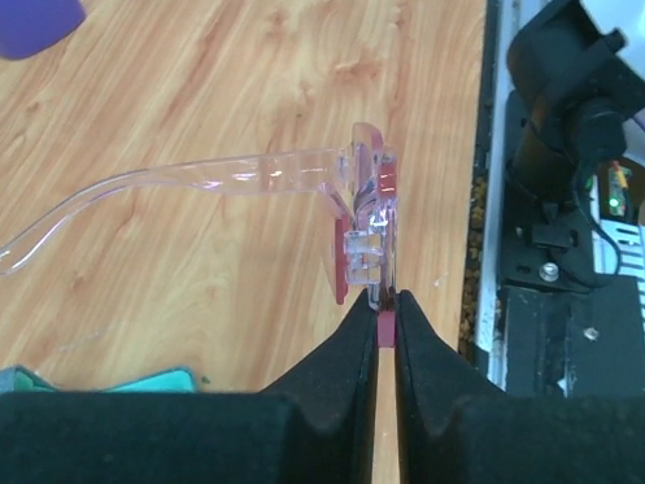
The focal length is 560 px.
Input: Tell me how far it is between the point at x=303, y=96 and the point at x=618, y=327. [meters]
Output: 0.317 m
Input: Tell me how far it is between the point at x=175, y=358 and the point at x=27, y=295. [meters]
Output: 0.114 m
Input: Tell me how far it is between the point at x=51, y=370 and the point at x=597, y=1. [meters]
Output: 0.398 m
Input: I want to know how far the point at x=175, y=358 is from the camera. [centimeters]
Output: 36.9 cm
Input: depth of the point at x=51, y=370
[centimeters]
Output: 36.8 cm
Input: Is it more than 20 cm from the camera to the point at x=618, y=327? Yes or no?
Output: yes
